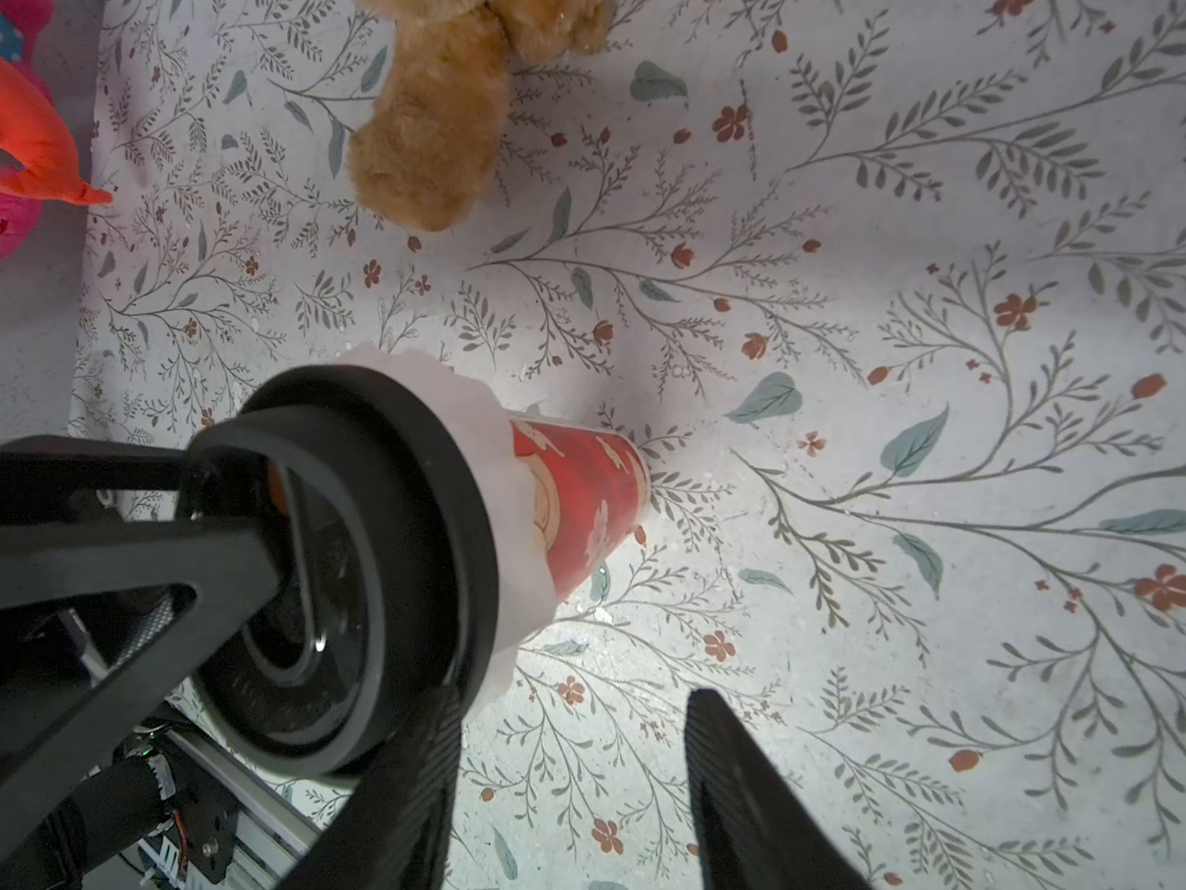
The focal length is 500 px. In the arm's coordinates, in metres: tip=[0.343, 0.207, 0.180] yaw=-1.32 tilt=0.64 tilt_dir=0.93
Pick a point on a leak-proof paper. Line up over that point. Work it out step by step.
Leak-proof paper: pixel (517, 609)
Going straight down, the gripper lands at: (716, 553)
Error right in the image ≈ -0.019 m
Error up in the image ≈ 0.015 m, ignoring height (the point only appears below the landing spot because of the viewpoint)
Image right, in the arm's axes = (cos(yaw), sin(yaw)) = (cos(-1.32), sin(-1.32)) = (0.248, -0.969)
Image up, in the arm's axes = (-sin(yaw), cos(yaw)) = (0.969, 0.248)
Move = error right × image right + error up × image up = -0.019 × (0.248, -0.969) + 0.015 × (0.969, 0.248) = (0.010, 0.022) m
Target = tip + move = (0.343, 0.207) + (0.010, 0.022) = (0.353, 0.229) m
Distance to move = √(0.010² + 0.022²) = 0.024 m
Already lined up (within 0.02 m)? 0.024 ≥ 0.02, so no
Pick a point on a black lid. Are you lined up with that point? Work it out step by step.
Black lid: pixel (405, 502)
Going straight down, the gripper lands at: (716, 553)
Error right in the image ≈ -0.032 m
Error up in the image ≈ 0.038 m
Image right, in the arm's axes = (cos(yaw), sin(yaw)) = (cos(-1.32), sin(-1.32)) = (0.248, -0.969)
Image up, in the arm's axes = (-sin(yaw), cos(yaw)) = (0.969, 0.248)
Move = error right × image right + error up × image up = -0.032 × (0.248, -0.969) + 0.038 × (0.969, 0.248) = (0.029, 0.040) m
Target = tip + move = (0.343, 0.207) + (0.029, 0.040) = (0.372, 0.247) m
Distance to move = √(0.029² + 0.040²) = 0.049 m
Lined up (within 0.02 m)? 0.049 ≥ 0.02, so no
